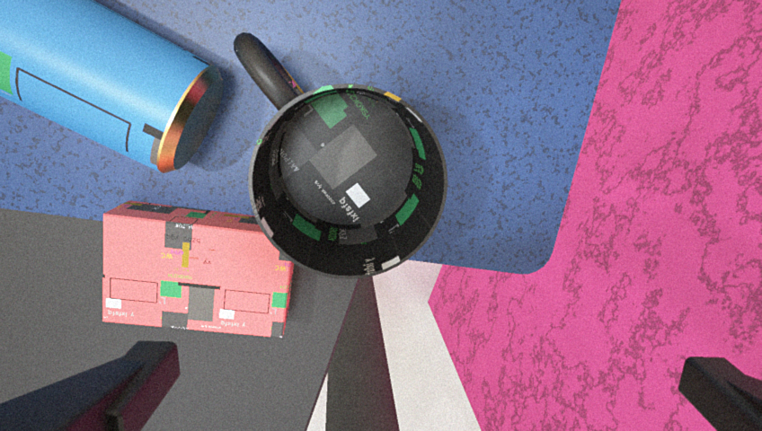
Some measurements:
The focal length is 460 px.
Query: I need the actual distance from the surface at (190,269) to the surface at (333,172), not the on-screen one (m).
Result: 0.085
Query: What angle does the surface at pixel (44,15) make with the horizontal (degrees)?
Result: 34
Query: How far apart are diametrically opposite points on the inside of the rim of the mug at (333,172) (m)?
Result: 0.073
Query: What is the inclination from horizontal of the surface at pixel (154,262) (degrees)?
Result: 0
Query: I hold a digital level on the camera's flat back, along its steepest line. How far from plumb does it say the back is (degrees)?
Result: 74
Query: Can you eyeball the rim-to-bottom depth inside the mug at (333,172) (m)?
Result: 0.065
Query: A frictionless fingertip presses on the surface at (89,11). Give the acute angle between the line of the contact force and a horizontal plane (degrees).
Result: 28
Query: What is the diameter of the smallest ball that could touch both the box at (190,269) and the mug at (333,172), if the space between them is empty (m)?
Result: 0.005
